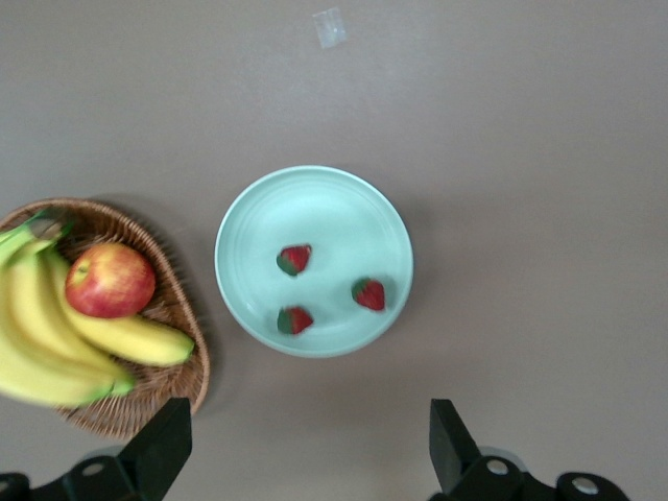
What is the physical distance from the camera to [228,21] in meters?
0.368

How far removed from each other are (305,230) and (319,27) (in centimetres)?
18.9

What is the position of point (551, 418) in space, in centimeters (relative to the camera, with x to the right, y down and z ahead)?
(25.1, 19.1, 46.9)

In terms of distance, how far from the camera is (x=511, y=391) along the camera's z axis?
0.462 m

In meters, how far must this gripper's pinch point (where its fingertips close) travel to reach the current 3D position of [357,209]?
0.266

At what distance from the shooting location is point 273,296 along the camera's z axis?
1.428 feet

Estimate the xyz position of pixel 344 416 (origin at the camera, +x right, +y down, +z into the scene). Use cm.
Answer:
(0.9, 19.3, 48.0)

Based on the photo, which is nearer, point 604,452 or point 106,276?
point 106,276

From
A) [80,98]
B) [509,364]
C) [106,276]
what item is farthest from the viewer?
[509,364]

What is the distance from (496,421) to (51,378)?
468mm

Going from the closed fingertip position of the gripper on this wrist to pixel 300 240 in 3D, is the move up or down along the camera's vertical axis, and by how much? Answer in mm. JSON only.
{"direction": "up", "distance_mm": 77}

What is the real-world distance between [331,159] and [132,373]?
0.339 metres

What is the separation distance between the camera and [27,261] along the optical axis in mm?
365

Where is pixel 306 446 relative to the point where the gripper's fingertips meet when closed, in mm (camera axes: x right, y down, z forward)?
(-28, 172, 330)

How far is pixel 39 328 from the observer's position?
374 mm

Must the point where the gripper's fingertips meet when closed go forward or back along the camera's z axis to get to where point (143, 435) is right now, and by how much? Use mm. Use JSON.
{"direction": "back", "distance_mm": 44}

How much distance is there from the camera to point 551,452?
482mm

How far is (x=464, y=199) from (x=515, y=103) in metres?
0.099

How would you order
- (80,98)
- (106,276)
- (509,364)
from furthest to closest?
(509,364) → (80,98) → (106,276)

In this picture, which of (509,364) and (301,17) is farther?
(509,364)

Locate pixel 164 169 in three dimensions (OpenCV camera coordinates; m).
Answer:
(-0.175, -0.087, 0.408)

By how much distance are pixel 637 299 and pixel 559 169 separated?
16.8 cm

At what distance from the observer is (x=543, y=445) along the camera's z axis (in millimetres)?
479

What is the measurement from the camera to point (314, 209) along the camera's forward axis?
0.409 metres

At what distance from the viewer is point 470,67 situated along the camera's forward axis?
37.1 cm

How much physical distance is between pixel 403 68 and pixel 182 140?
0.738 feet
